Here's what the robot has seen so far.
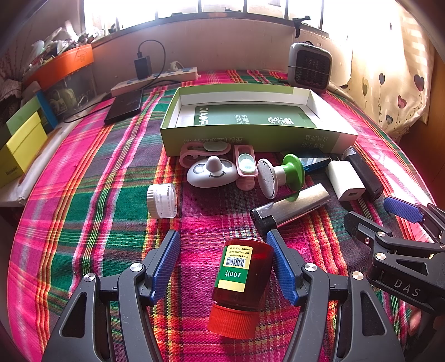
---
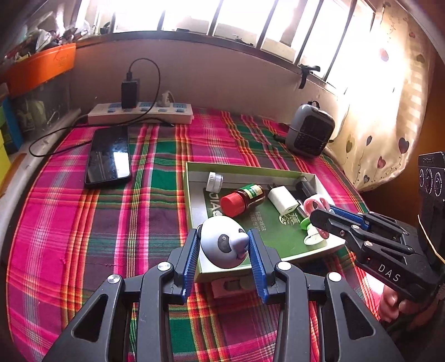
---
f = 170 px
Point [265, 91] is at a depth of 18.0 inches.
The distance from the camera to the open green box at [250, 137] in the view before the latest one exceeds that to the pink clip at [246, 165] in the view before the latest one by 1.0 inches.
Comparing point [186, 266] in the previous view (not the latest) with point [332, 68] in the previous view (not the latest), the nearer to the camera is point [186, 266] in the previous view (not the latest).
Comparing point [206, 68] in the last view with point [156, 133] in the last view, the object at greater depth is point [206, 68] in the last view.
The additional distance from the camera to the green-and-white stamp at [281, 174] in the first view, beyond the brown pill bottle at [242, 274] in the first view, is 2.1 inches.
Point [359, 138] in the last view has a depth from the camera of 18.6 inches.
